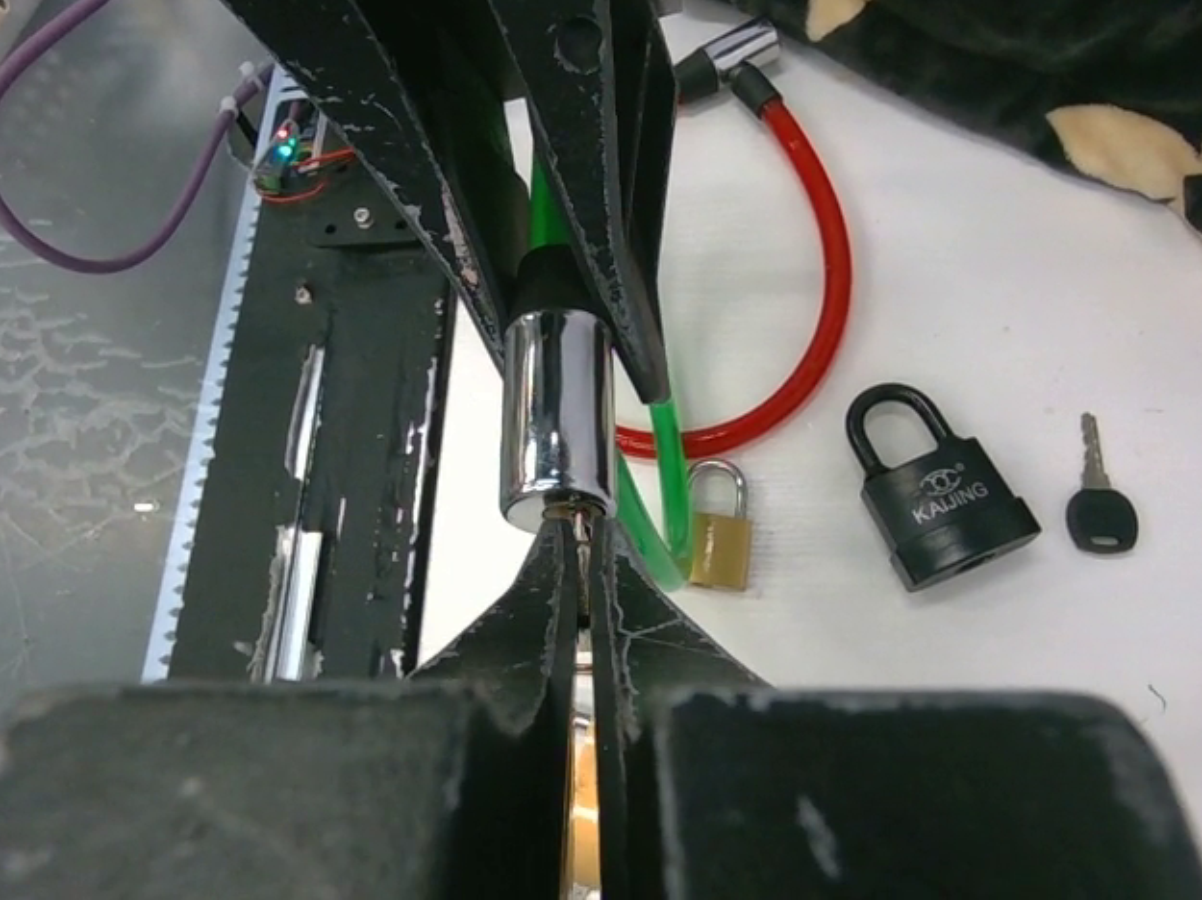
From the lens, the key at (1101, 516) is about 0.347m away.
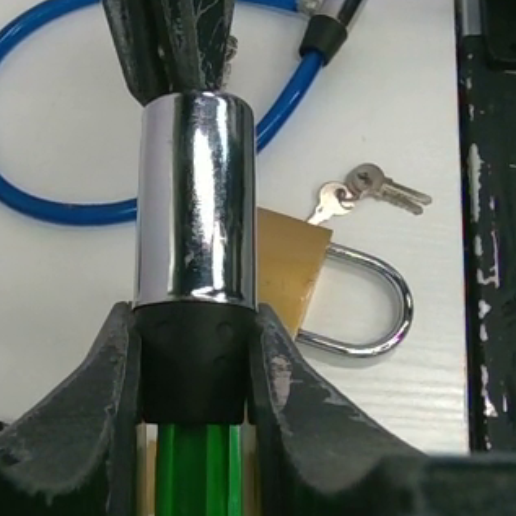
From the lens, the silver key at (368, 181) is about 0.381m away.
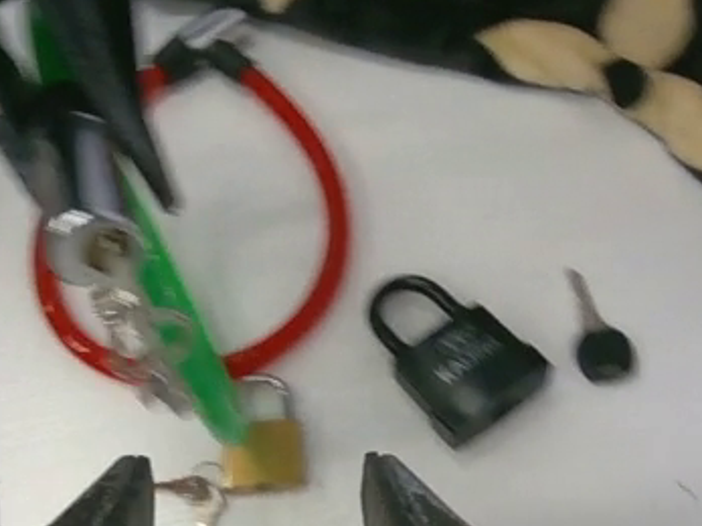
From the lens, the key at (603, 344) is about 0.408m away.
